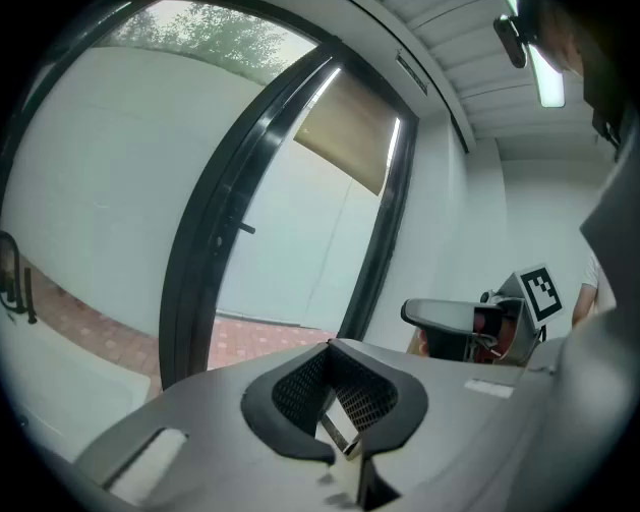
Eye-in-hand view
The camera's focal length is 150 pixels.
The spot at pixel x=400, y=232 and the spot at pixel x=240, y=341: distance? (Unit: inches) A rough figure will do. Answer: 75 in
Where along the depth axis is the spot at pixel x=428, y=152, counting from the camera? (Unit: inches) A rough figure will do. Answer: 33 in
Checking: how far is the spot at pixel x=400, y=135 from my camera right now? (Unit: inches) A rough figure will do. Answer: 36 in
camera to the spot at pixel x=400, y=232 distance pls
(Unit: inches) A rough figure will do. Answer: 35 in
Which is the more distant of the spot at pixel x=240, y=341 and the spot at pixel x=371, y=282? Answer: The spot at pixel x=240, y=341
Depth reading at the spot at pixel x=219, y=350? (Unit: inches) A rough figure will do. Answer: 49 in
